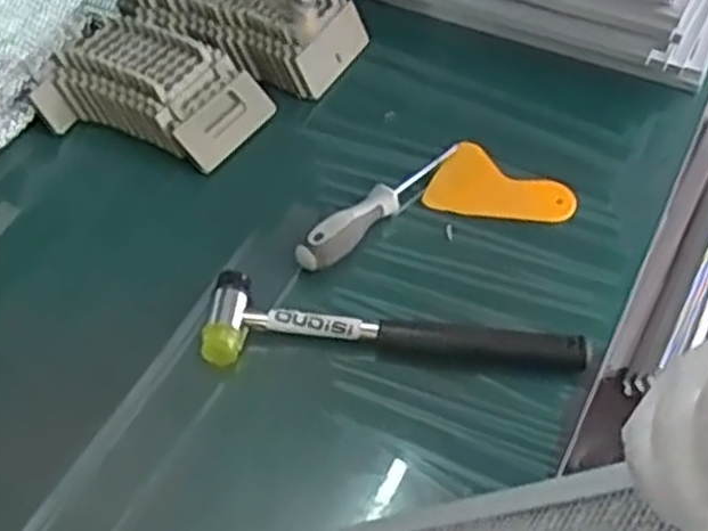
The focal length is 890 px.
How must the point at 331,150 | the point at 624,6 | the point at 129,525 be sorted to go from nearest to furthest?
the point at 624,6 → the point at 331,150 → the point at 129,525

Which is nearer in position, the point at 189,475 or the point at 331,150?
the point at 331,150

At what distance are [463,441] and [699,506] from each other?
0.94 m

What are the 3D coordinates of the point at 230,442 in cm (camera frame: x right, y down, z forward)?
(-14.9, 21.5, 107.6)

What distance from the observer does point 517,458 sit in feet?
3.88

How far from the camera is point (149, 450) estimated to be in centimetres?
104.7

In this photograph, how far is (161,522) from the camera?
1049 mm

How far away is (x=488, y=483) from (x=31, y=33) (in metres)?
0.84

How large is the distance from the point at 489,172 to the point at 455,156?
0.093 ft

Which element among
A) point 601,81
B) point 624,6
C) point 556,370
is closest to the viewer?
point 556,370

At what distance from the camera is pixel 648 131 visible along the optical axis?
2.454ft

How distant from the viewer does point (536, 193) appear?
654 millimetres

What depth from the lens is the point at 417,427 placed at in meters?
1.21

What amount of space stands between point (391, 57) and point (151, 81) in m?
0.24

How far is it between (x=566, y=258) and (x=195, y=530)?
1.763ft

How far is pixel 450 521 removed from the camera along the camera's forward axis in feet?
1.38

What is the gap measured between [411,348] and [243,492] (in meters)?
0.58

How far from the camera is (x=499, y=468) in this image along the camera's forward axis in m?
1.20

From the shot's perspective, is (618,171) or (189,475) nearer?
(618,171)

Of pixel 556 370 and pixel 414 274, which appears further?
pixel 414 274

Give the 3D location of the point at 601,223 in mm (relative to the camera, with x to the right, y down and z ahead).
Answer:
(236, -40, 861)

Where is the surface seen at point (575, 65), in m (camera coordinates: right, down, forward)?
(0.184, -0.167, 0.751)

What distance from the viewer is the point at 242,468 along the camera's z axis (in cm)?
108.0
